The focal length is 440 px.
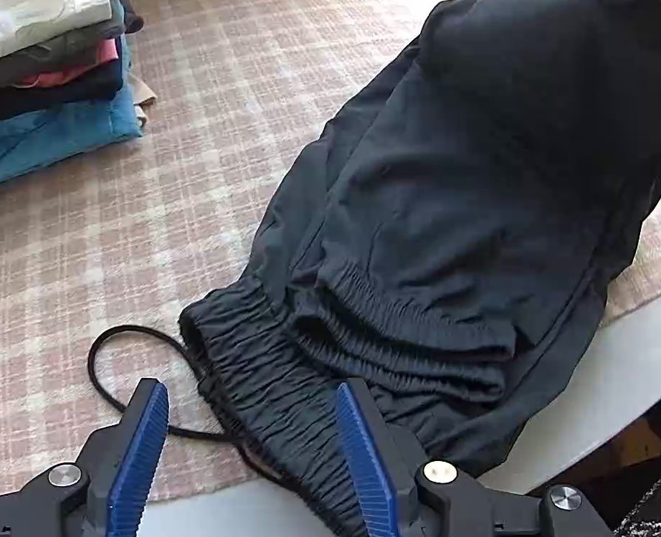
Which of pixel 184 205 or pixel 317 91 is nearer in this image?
pixel 184 205

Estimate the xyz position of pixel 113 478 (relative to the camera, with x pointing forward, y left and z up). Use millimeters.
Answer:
(67, 39, -39)

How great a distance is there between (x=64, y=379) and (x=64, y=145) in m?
0.177

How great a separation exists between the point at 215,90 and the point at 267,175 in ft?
0.365

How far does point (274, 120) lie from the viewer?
333 millimetres

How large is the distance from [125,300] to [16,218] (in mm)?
126

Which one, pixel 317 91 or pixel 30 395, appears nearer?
pixel 30 395

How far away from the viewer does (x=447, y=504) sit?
0.070m

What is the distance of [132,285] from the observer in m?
0.254

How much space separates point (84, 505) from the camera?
0.063 metres

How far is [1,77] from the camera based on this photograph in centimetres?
21.3

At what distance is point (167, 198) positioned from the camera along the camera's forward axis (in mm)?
289

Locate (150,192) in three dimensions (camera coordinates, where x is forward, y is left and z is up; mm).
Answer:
(291, 127, 55)

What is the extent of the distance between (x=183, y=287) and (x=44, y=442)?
128mm

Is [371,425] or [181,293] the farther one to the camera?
[181,293]

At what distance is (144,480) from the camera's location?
80mm

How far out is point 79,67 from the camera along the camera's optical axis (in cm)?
24.3
